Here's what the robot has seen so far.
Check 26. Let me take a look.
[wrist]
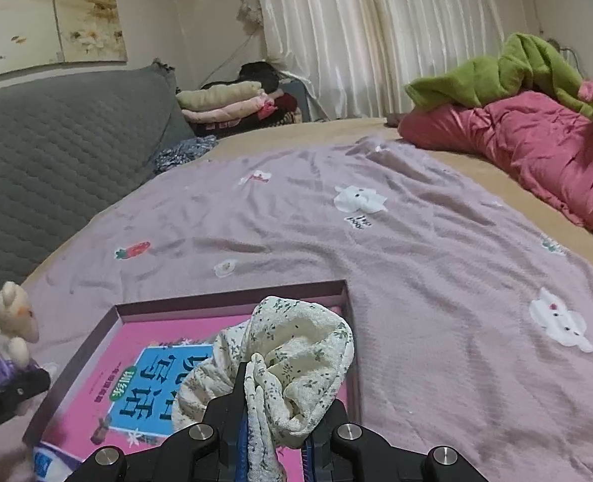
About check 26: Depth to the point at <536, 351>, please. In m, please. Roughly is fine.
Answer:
0.21 meters
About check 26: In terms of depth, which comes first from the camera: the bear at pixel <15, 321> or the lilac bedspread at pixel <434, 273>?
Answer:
the bear
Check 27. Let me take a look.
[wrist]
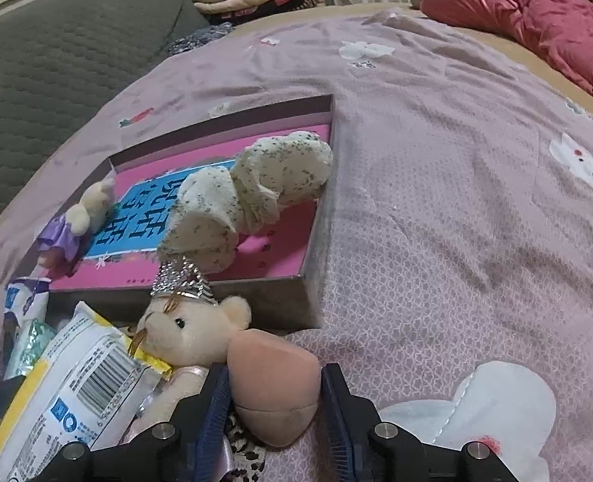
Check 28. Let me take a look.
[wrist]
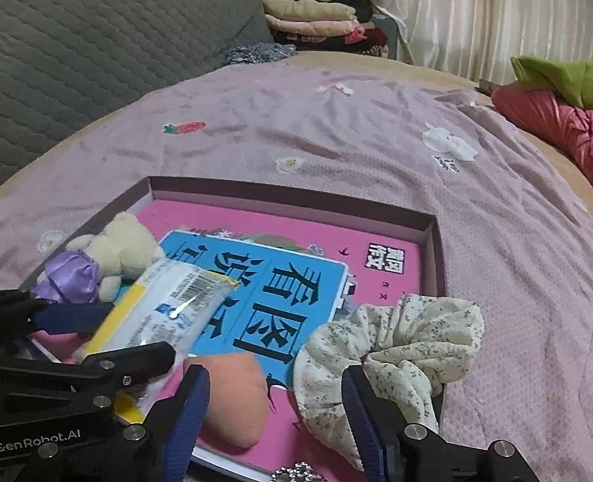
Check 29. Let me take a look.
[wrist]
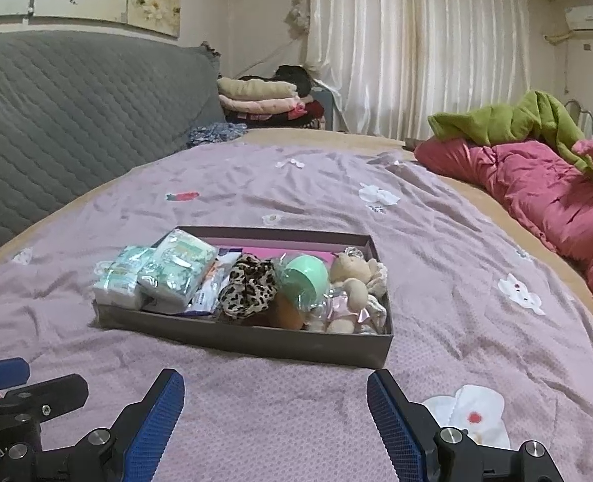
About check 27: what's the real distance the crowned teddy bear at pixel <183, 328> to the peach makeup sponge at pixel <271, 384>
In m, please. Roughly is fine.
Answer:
0.04 meters
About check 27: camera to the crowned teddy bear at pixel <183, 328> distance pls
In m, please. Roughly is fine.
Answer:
0.10 meters
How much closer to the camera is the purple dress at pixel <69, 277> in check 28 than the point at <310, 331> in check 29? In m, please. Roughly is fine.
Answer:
0.07 meters
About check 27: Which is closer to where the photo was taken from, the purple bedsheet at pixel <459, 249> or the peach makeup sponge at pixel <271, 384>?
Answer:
the peach makeup sponge
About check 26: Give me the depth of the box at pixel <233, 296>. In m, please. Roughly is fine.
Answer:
0.34 meters
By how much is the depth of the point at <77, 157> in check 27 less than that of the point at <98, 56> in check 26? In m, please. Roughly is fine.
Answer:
0.71 meters
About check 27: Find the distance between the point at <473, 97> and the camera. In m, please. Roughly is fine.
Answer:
0.28 meters
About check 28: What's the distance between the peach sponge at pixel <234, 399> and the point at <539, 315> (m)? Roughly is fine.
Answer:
0.24 meters
